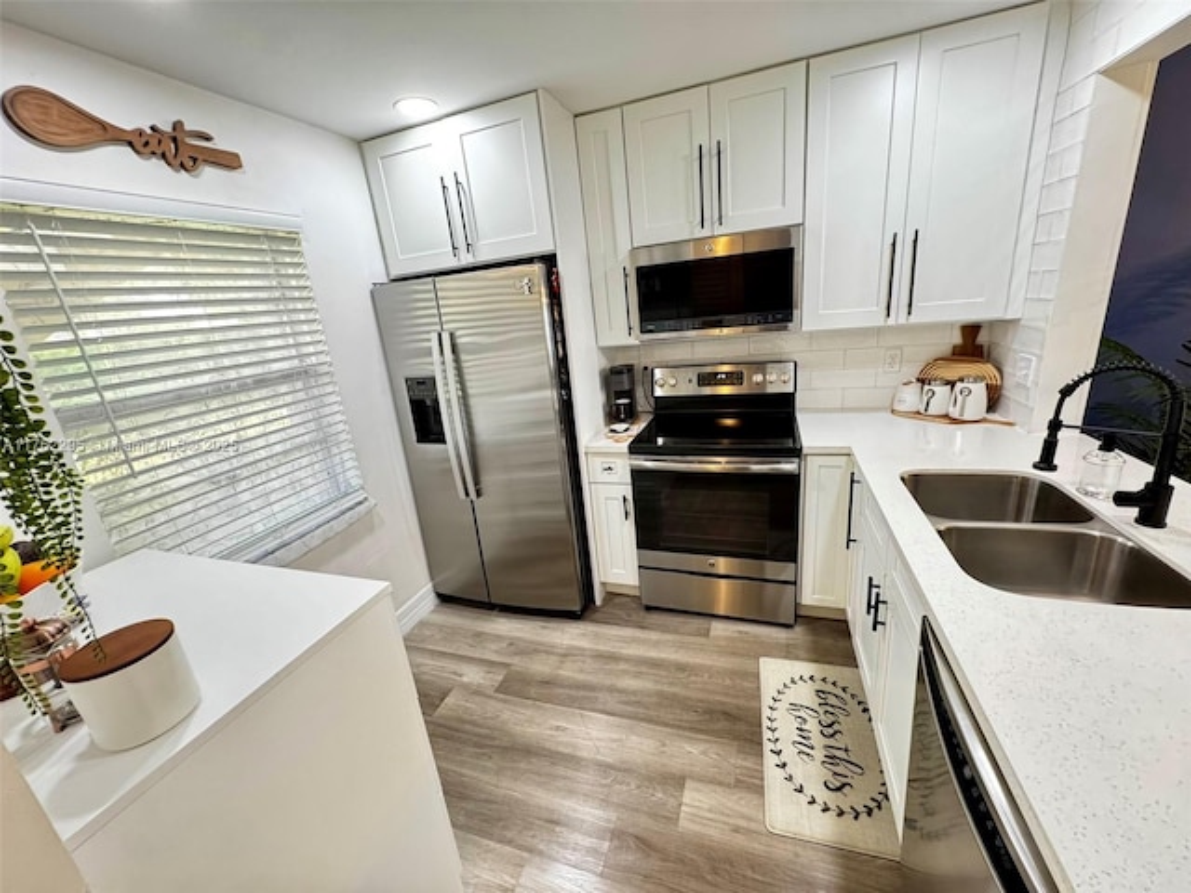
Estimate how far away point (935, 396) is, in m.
2.166
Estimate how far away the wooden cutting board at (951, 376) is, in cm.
215.0
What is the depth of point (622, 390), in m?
2.664
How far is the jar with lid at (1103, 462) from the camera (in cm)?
130.1
